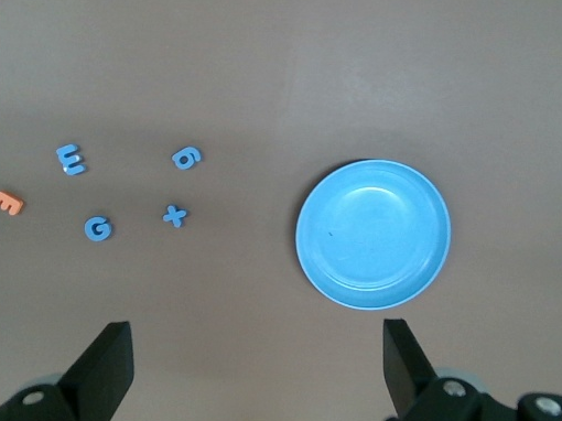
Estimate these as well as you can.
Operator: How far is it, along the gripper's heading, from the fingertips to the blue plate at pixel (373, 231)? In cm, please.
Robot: ~39.3 cm
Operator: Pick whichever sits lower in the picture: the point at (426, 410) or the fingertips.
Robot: The point at (426, 410)
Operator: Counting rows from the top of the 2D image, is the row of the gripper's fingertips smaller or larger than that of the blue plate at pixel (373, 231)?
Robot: Larger
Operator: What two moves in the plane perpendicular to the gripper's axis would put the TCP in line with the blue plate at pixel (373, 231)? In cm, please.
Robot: Right: 13.0 cm; down: 6.5 cm
